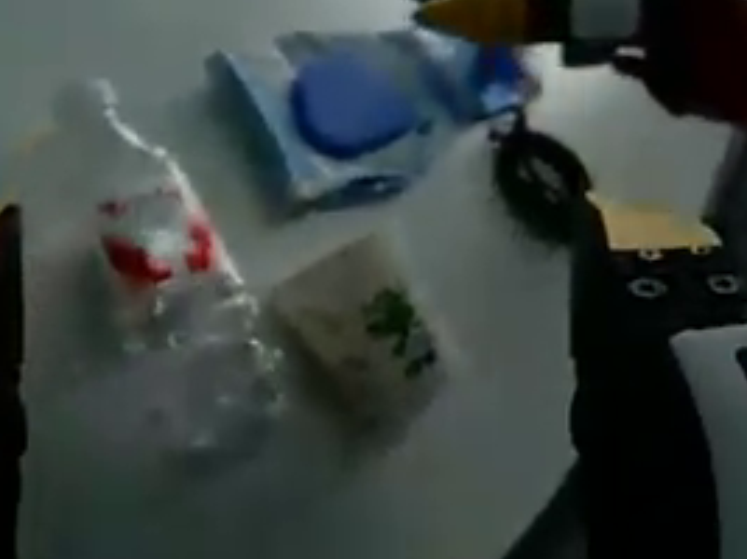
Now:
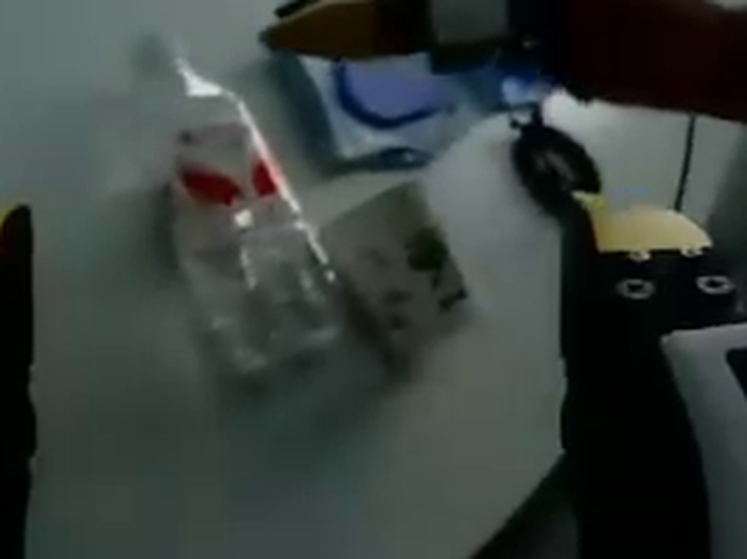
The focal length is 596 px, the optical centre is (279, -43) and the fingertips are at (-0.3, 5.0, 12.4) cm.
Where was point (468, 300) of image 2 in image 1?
[438, 360]
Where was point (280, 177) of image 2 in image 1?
[218, 241]
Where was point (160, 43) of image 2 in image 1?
[87, 92]
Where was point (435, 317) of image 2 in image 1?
[399, 383]
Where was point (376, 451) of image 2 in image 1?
[338, 523]
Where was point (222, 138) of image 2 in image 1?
[148, 206]
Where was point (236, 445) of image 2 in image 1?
[187, 522]
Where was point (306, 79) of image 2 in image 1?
[255, 111]
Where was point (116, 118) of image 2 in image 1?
[46, 176]
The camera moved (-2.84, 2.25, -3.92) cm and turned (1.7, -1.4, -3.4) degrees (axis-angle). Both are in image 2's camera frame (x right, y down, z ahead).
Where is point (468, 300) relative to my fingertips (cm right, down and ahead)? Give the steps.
In image 1: (438, 360)
Lens distortion: too large to triangulate
Depth by eye ≈ 24.2 cm
Right of the camera ≈ 9.1 cm
Down from the camera ≈ 16.5 cm
From the fingertips = (right, down, depth) − fingertips = (9.1, 16.5, 24.2) − (-0.3, 5.0, 12.4) = (9.4, 11.5, 11.8) cm
Would the fingertips close on that exact spot? no
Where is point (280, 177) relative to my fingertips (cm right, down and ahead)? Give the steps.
In image 1: (218, 241)
Lens distortion: too large to triangulate
Depth by eye ≈ 26.2 cm
Right of the camera ≈ 0.0 cm
Down from the camera ≈ 10.1 cm
From the fingertips = (right, down, depth) − fingertips = (0.0, 10.1, 26.2) − (-0.3, 5.0, 12.4) = (0.3, 5.1, 13.8) cm
Would the fingertips close on that exact spot? no
